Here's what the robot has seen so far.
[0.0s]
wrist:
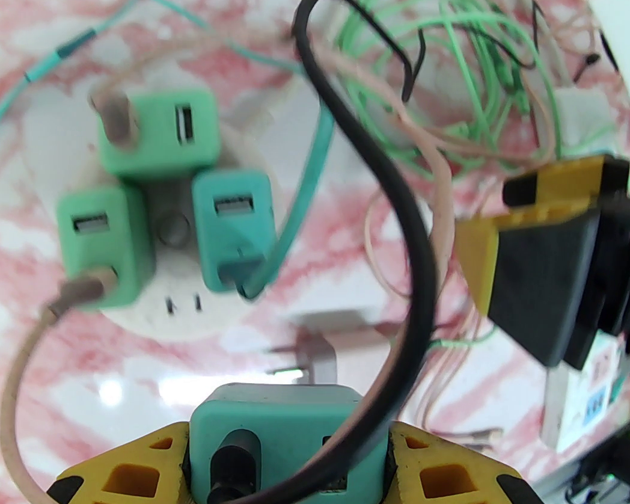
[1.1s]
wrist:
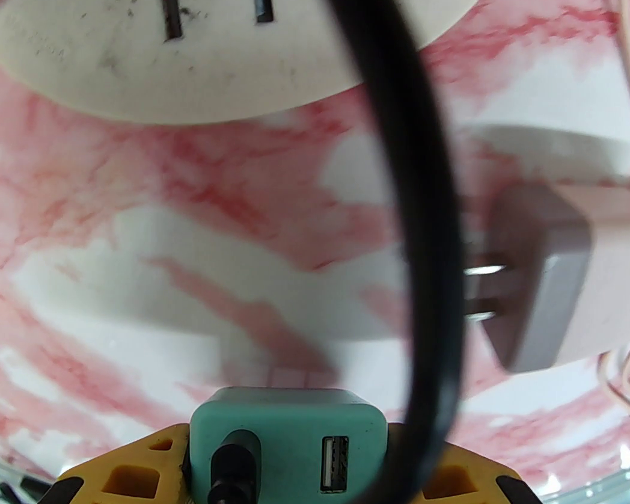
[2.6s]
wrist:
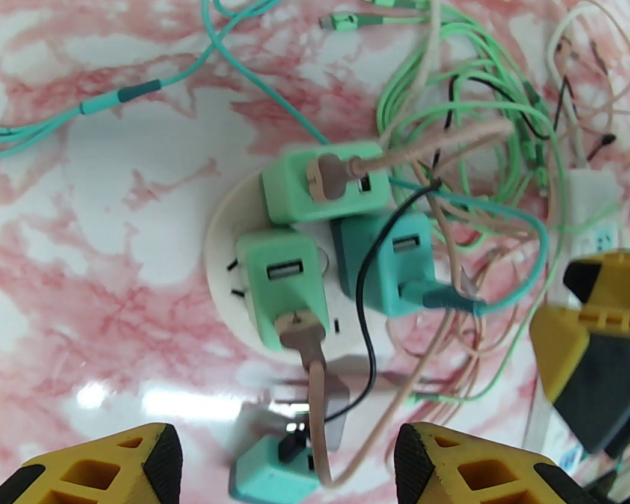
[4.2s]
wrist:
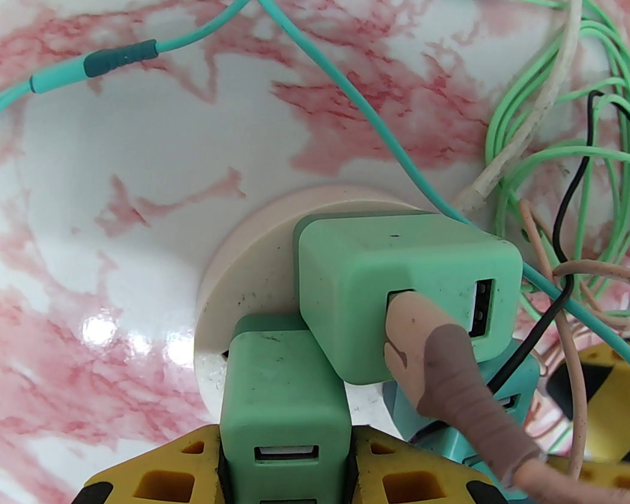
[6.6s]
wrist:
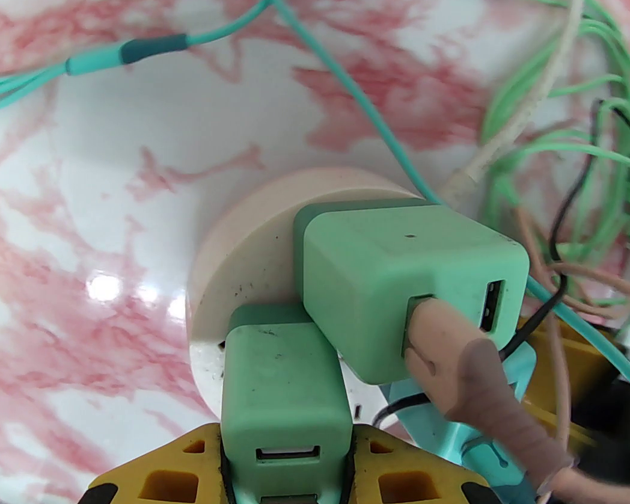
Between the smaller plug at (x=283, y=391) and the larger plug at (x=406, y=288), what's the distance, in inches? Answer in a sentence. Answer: The distance separating the smaller plug at (x=283, y=391) and the larger plug at (x=406, y=288) is roughly 1.2 in.
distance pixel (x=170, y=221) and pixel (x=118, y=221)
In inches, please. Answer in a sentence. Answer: As the crow flies, pixel (x=170, y=221) to pixel (x=118, y=221) is 0.8 in.
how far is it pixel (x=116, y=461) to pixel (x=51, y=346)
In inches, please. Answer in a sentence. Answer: The segment joining pixel (x=116, y=461) and pixel (x=51, y=346) has a length of 3.3 in.
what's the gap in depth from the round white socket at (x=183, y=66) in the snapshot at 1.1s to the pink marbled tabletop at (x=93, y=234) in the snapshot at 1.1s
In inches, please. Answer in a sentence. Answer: The depth offset of the pink marbled tabletop at (x=93, y=234) in the snapshot at 1.1s relative to the round white socket at (x=183, y=66) in the snapshot at 1.1s is 0.9 in.
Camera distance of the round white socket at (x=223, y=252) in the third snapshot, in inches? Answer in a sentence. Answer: The round white socket at (x=223, y=252) in the third snapshot appears at a camera distance of 8.0 in.
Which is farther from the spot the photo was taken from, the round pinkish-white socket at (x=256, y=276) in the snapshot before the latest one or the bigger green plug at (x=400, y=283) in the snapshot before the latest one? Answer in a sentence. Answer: Comparing the bigger green plug at (x=400, y=283) in the snapshot before the latest one and the round pinkish-white socket at (x=256, y=276) in the snapshot before the latest one, the more distant object is the round pinkish-white socket.
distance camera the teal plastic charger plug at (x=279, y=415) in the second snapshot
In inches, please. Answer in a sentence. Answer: The camera depth at the teal plastic charger plug at (x=279, y=415) in the second snapshot is 2.8 in.
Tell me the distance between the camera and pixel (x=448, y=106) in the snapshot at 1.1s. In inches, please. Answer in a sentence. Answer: Pixel (x=448, y=106) in the snapshot at 1.1s has a depth from the camera of 3.2 in.
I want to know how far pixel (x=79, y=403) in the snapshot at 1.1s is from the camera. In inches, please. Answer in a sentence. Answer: Pixel (x=79, y=403) in the snapshot at 1.1s sits 5.4 in from the camera.
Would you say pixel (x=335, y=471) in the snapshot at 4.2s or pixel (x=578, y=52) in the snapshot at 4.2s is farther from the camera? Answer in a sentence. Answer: Comparing how far pixel (x=335, y=471) in the snapshot at 4.2s and pixel (x=578, y=52) in the snapshot at 4.2s are from the camera, the farther is pixel (x=578, y=52) in the snapshot at 4.2s.
